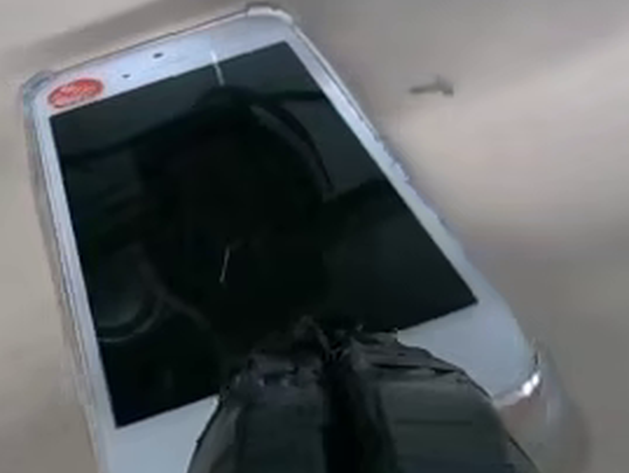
Query: please estimate depth for pixel (466, 183)
(Unit: centimetres)
Result: ~15.2 cm
Query: please estimate depth for pixel (422, 211)
(Unit: centimetres)
Result: ~14.4 cm
Query: please estimate depth for pixel (171, 202)
(Unit: centimetres)
Result: ~15.2 cm
Query: please estimate depth for pixel (592, 146)
(Unit: centimetres)
Result: ~15.4 cm
